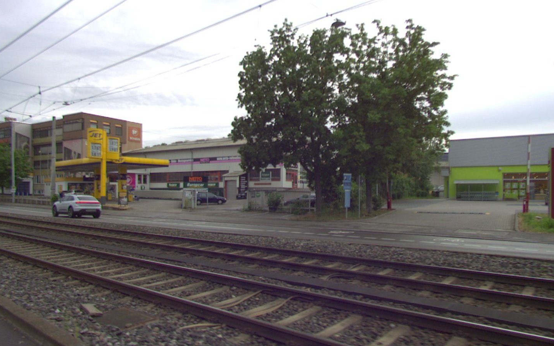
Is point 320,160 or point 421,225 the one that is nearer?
point 421,225

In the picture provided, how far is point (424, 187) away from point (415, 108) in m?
48.0

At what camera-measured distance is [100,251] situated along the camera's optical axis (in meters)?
11.5

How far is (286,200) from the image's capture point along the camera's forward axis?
32.3 meters

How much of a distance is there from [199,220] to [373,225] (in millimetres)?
12093

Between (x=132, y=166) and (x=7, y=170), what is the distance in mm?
27813

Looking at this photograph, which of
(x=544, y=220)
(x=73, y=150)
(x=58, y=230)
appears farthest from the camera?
(x=73, y=150)

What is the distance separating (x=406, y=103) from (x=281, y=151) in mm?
8374

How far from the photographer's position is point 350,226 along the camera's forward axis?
1987cm

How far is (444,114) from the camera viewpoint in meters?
21.8

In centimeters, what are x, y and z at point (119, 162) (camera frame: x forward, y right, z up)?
(4521, -1841, 119)

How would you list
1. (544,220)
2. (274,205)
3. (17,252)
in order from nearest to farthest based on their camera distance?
1. (17,252)
2. (544,220)
3. (274,205)

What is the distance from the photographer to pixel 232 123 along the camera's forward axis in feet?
82.0

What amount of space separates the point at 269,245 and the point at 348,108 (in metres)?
13.7

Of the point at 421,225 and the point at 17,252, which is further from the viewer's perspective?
the point at 421,225

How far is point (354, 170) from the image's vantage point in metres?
25.9

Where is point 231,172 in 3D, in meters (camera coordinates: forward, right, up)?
(67.94, -7.95, 0.07)

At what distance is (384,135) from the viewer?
78.7 feet

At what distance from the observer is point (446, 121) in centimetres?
2357

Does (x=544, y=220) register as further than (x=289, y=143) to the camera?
No

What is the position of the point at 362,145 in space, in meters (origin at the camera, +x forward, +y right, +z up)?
(20.52, 4.56, 1.42)

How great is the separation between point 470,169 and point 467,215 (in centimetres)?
2868

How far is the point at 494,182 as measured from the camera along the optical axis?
45281 millimetres
